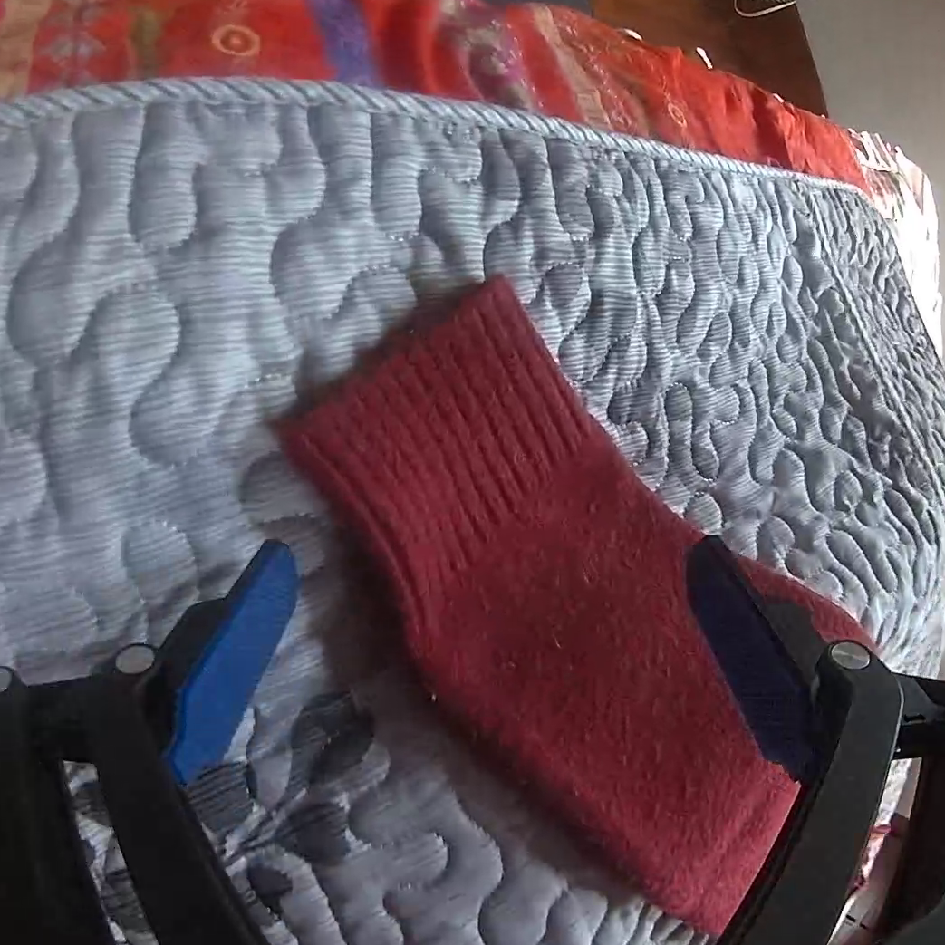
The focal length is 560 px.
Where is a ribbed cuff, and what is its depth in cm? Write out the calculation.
Pixel: (434, 447)
Edges: (389, 356), (509, 520)
Size in the image = √((509 − 389)² + (520 − 356)²) = 203 px
Actual size ≈ 5.1 cm
Depth = focal length × actual size / size in the image = 560 × 5.1 / 203 = 14.1 cm
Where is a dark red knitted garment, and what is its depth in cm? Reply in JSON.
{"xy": [529, 561], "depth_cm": 13.9}
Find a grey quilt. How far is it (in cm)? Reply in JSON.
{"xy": [46, 320], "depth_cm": 8.5}
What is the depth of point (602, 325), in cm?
18.0
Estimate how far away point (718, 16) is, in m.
1.297
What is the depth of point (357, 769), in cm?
10.5
